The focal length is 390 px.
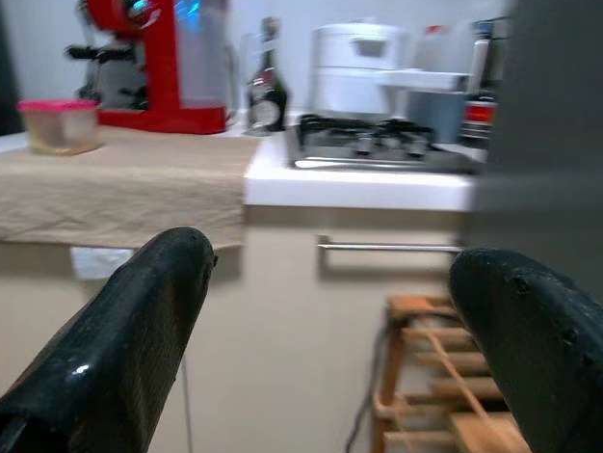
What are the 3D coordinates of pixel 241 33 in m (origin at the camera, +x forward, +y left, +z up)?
(0.888, 0.139, 0.445)

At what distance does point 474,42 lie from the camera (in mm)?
794

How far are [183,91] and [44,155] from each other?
31.3 cm

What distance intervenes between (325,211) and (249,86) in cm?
43.8

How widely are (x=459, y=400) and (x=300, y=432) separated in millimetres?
337

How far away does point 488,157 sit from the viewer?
43.1cm

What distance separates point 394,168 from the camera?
0.52 metres

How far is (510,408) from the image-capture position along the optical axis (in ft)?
0.27

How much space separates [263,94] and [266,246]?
0.43m

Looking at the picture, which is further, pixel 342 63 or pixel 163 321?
pixel 342 63

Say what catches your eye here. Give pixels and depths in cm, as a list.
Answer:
- white counter (360, 188): 47.4 cm

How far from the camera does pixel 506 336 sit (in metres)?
0.08

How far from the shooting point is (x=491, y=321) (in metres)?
0.09

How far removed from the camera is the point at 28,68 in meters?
0.88

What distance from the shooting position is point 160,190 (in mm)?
452

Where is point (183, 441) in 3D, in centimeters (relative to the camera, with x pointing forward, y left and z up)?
(62.8, 19.0, -34.6)

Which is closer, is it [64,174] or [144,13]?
[64,174]
